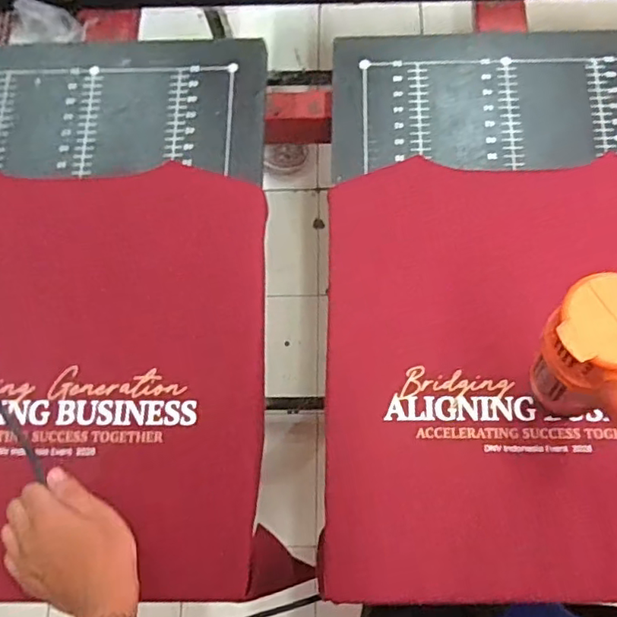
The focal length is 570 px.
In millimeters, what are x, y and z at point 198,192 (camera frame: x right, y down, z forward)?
(-116, -124, 629)

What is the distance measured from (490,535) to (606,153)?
41.8 centimetres

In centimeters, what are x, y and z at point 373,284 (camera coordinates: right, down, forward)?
(6.9, -2.4, 57.8)

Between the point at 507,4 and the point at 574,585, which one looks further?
the point at 507,4

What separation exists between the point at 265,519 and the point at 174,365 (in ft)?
2.741

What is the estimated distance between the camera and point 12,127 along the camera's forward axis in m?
0.688

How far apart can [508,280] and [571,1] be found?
373 millimetres

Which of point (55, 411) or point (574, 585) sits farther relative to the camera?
point (55, 411)

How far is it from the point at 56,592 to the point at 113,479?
10.5cm

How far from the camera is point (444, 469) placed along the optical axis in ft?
1.711

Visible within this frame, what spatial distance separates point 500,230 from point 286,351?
90.7 centimetres

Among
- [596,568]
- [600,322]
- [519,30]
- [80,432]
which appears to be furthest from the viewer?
[519,30]

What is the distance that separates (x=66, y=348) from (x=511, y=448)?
1.473 feet

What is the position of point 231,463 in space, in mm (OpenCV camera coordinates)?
(-72, 150, 550)

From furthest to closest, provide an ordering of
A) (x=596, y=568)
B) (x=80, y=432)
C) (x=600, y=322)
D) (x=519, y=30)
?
(x=519, y=30) > (x=80, y=432) > (x=596, y=568) > (x=600, y=322)

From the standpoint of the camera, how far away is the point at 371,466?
0.527 meters

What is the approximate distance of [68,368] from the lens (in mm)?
585

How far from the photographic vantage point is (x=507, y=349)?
1.780ft

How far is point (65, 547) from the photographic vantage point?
488 millimetres

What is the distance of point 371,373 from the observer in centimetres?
54.8

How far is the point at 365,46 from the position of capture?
2.183ft

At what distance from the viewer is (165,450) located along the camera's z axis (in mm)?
558

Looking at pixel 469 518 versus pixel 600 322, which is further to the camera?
pixel 469 518
